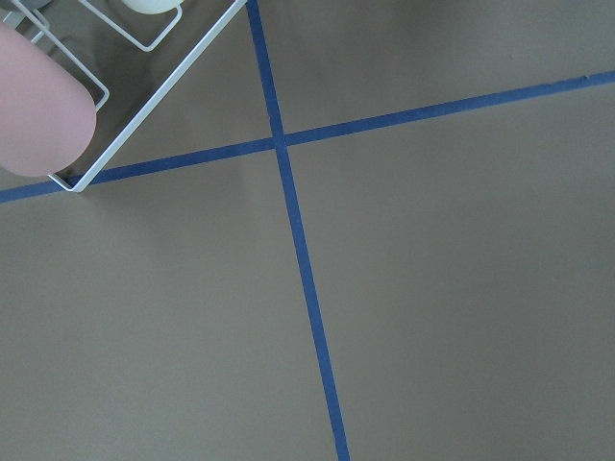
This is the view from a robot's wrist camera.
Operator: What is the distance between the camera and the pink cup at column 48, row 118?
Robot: 10.7 inches.
